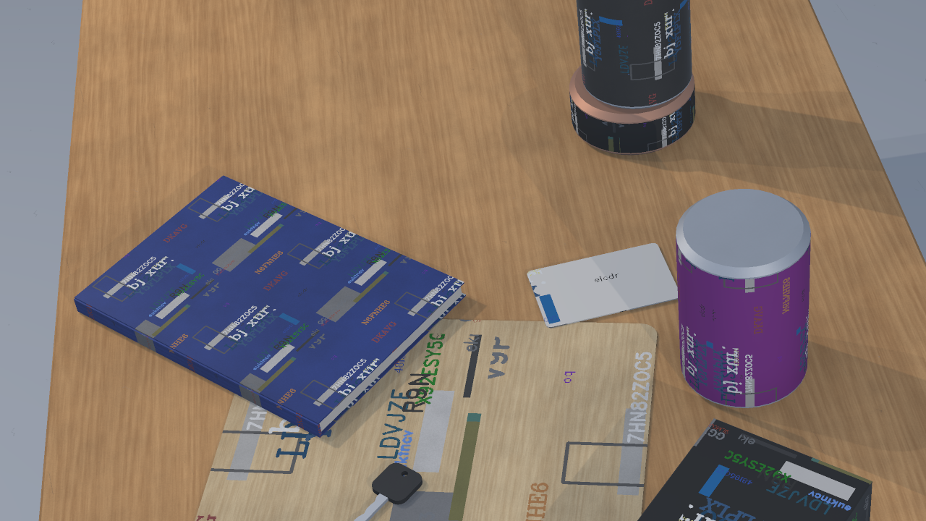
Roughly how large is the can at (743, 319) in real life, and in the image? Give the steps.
True size: about 12.6 cm
Endpoints: (743, 189), (743, 407)
Size in the image = 407 - 189 = 218 px
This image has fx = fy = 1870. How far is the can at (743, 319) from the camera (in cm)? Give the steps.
Depth = focal length * true size / size in the image = 1870 * 12.6 / 218 = 108.1 cm
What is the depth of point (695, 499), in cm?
98.5
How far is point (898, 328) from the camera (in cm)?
111.4
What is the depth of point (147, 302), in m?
1.182
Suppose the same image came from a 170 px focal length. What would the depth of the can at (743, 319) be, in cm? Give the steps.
Depth = focal length * true size / size in the image = 170 * 12.6 / 218 = 9.8 cm
